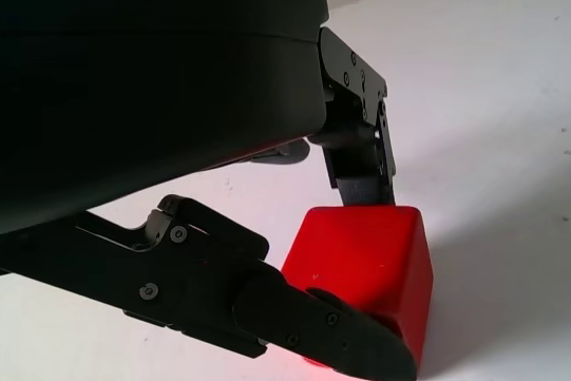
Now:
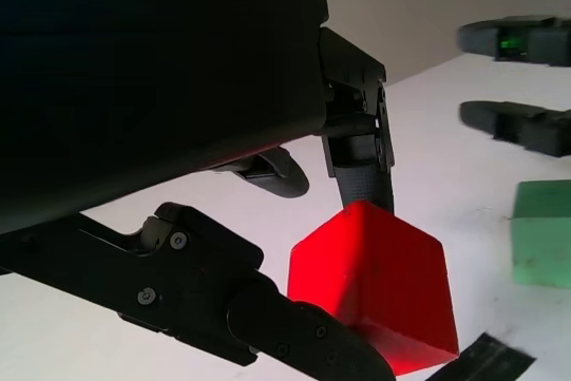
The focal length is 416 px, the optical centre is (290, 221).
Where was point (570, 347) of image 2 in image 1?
out of view
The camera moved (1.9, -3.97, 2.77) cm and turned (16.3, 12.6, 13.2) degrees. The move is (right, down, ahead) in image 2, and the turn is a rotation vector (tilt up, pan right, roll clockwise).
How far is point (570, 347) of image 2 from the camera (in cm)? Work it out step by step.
Match in image 1: out of view, so can't triangulate
Depth ≈ 18.8 cm
